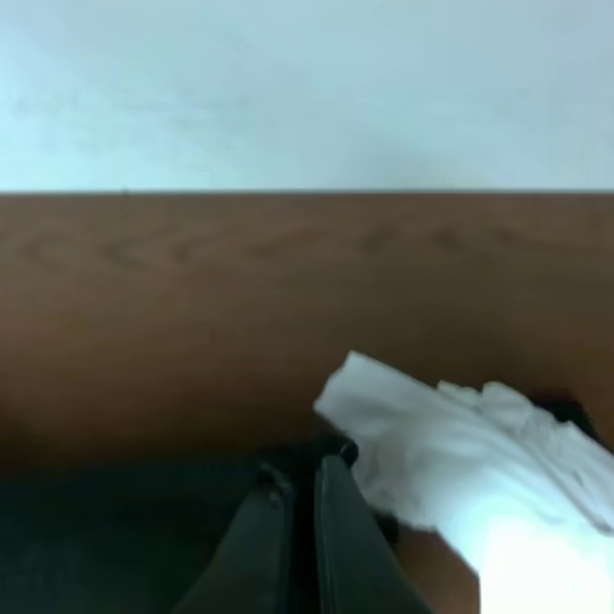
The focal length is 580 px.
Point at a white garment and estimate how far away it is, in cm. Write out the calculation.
Location: (492, 474)
Edge pixels: (475, 568), (594, 442)
Span in pixels = √((594 - 475)² + (568 - 442)²) = 173 px
True span ≈ 15.4 cm
Distance from the camera = focal length · true span / span in pixels = 580 · 15.4 / 173 = 51.6 cm
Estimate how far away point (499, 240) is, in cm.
71.1
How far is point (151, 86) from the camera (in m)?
0.659
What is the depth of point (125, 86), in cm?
66.2
